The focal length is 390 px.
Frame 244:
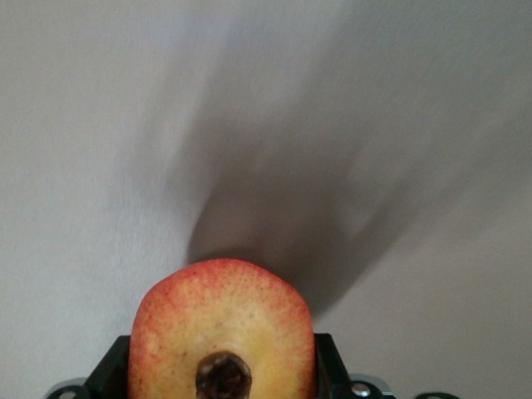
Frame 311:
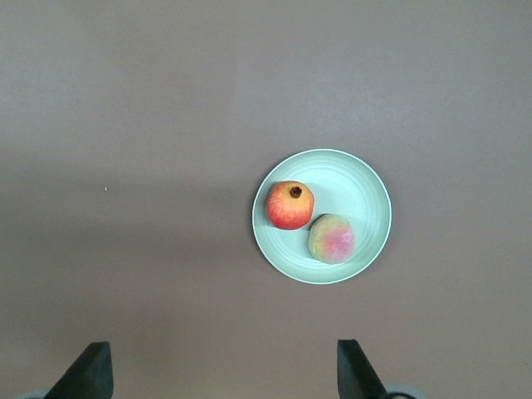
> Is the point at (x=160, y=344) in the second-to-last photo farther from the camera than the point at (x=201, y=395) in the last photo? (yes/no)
No
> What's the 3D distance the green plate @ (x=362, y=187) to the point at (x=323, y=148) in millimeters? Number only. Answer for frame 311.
90
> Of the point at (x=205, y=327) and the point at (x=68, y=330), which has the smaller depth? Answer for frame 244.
point at (x=205, y=327)
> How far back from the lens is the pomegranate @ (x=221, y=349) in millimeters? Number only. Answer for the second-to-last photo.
116
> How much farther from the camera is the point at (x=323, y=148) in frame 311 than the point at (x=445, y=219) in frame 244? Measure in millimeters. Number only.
473
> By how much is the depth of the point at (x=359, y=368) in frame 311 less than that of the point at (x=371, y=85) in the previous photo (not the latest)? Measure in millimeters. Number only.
24
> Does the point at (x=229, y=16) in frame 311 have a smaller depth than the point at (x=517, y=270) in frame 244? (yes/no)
No
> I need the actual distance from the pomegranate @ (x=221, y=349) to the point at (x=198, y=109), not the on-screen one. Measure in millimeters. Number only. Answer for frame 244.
91
